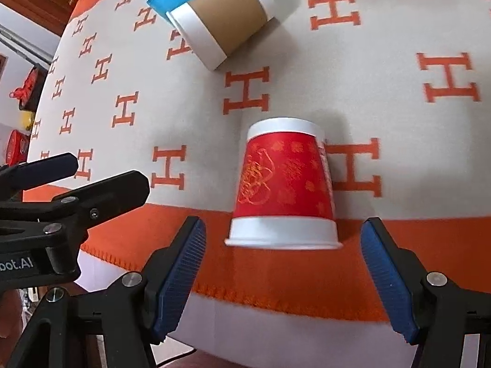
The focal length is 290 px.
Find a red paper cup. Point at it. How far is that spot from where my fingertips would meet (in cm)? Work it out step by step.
Where the fingertips would meet: pixel (285, 230), depth ≈ 12.9 cm
Red paper cup: pixel (284, 186), depth ≈ 15.4 cm
Forward = object depth − fingertip depth = 15.4 − 12.9 = 2.5 cm
Right of the fingertips ≈ -0.1 cm
Down from the fingertips ≈ -1.8 cm
Distance = √(forward² + right² + down²) = √(2.5² + (-0.1)² + (-1.8)²) = 3.1 cm
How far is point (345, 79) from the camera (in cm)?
21.8
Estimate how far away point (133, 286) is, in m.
0.070
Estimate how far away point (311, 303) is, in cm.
18.8
